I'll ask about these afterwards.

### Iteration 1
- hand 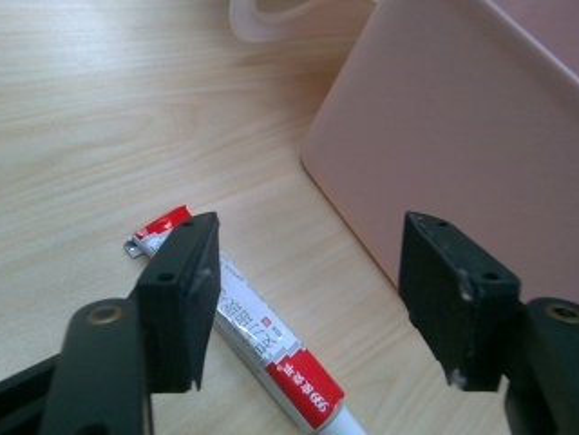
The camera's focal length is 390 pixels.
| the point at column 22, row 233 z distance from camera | 0.156 metres |

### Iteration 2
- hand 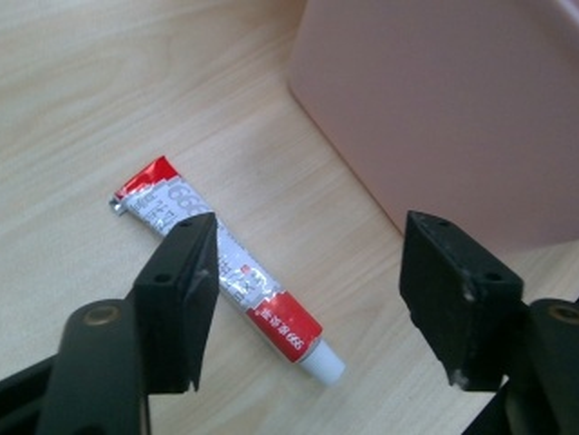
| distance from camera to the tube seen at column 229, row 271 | 0.167 metres |
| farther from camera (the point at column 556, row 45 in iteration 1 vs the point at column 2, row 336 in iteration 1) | The point at column 556, row 45 in iteration 1 |
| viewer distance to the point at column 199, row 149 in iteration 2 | 0.197 metres |

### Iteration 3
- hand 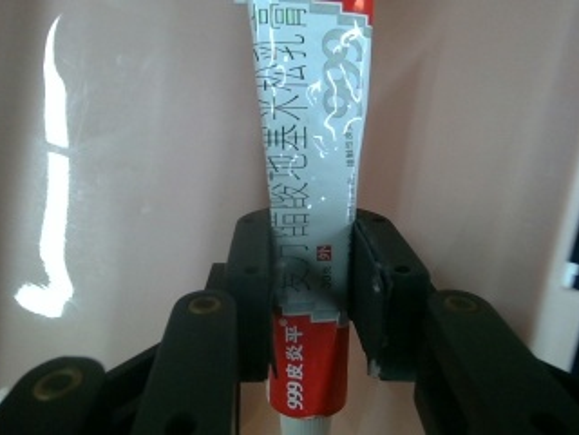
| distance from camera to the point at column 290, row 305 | 0.096 metres |
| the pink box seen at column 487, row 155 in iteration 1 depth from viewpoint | 0.151 metres |
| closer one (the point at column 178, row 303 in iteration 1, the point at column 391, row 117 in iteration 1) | The point at column 178, row 303 in iteration 1 |
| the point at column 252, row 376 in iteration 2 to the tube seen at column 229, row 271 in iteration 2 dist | 0.049 metres |
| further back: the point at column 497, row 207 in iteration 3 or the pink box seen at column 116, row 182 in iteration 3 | The pink box seen at column 116, row 182 in iteration 3 |
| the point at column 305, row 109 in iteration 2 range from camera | 0.214 metres |
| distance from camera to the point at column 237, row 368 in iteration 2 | 0.172 metres |
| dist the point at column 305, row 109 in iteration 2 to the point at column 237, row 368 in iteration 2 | 0.136 metres |
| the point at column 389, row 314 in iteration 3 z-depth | 0.077 metres |
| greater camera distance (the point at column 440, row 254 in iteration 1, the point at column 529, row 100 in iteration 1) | The point at column 529, row 100 in iteration 1 |
